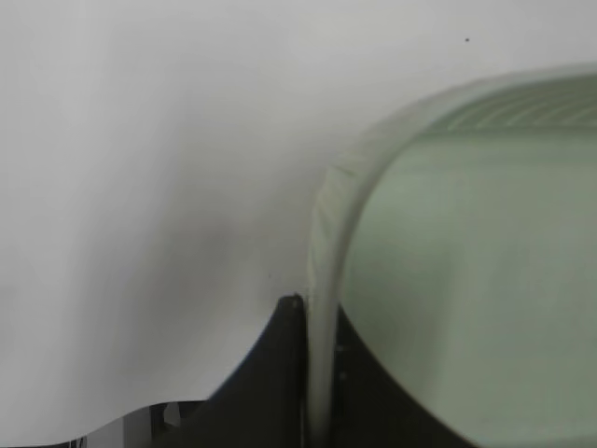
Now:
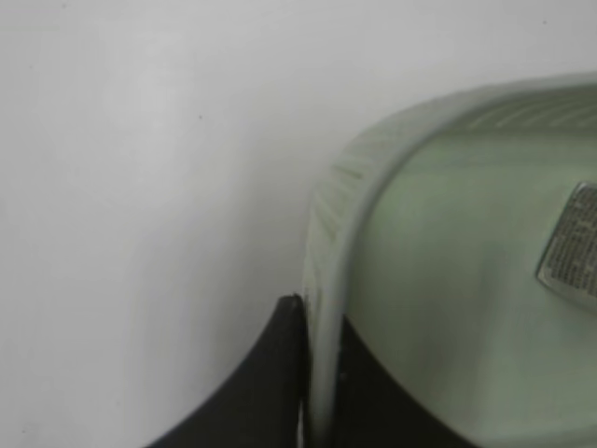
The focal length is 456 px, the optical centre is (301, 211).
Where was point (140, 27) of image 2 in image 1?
out of view
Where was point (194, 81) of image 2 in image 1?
out of view
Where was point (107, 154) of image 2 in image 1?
out of view
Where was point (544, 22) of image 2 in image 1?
out of view
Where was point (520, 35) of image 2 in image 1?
out of view
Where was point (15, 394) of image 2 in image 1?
out of view
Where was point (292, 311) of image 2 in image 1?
on the gripper
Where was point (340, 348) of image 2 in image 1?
on the gripper
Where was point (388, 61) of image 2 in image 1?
out of view
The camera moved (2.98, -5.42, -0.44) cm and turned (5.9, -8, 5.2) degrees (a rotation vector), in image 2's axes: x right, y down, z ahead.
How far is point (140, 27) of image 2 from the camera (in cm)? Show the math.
In image 1: out of view, so can't triangulate
Depth by eye ≈ 20.2 cm
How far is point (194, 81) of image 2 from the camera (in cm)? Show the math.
In image 1: out of view, so can't triangulate
Depth by eye ≈ 20.9 cm
